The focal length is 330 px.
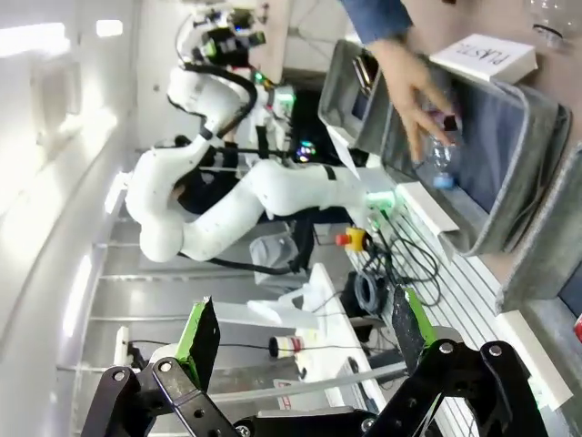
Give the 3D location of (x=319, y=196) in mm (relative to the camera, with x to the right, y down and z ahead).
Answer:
(66, -77, 888)

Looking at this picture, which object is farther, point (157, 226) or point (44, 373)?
point (44, 373)

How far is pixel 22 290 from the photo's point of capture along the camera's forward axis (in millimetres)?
1885

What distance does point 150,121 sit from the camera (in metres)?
4.875

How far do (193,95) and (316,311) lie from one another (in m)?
0.839

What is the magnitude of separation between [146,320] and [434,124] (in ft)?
11.126

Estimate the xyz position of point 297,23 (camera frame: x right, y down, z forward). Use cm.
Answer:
(1.3, -108.6, 155.5)

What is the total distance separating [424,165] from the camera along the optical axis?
56.1 cm

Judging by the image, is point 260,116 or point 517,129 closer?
point 517,129

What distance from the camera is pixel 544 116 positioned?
27.0cm

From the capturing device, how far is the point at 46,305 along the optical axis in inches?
87.19

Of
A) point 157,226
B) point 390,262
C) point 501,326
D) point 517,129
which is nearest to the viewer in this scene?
point 501,326

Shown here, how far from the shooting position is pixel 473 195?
0.461 m

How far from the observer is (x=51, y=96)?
2.298m

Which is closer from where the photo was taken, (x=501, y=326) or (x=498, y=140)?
(x=501, y=326)

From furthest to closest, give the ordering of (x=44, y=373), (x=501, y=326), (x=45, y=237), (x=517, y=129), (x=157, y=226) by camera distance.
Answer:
1. (x=45, y=237)
2. (x=44, y=373)
3. (x=157, y=226)
4. (x=517, y=129)
5. (x=501, y=326)

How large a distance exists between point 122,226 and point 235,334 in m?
2.263

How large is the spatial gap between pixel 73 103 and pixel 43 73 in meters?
0.667

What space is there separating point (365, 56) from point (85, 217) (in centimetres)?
352.0

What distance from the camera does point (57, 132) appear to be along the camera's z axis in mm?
2494

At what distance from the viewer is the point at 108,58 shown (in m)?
3.476

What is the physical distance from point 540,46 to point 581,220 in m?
0.233

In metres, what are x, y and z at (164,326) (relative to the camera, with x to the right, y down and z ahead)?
(-1.354, 1.049, 3.117)
